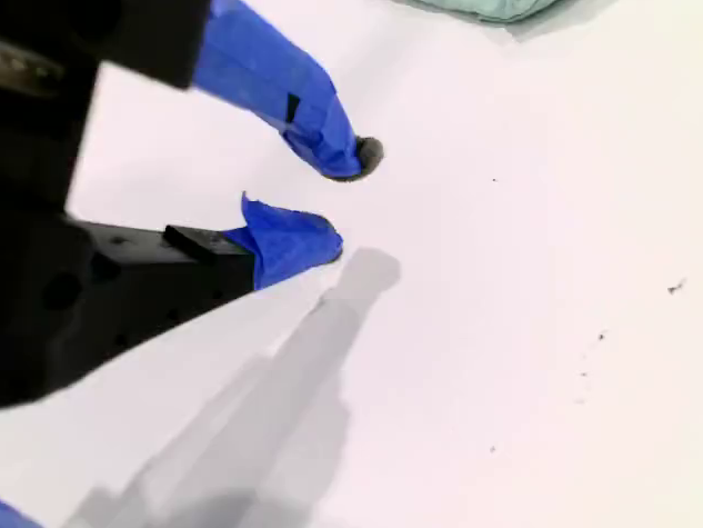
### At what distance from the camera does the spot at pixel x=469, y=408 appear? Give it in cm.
around 12.5 centimeters

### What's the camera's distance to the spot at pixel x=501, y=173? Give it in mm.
around 168 millimeters

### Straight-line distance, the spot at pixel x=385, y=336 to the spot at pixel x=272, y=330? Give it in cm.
around 4.0 centimeters

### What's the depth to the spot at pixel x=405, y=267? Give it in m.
around 0.158 meters

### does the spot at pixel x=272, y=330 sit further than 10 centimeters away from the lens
yes

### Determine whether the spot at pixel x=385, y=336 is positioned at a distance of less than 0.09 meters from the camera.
no

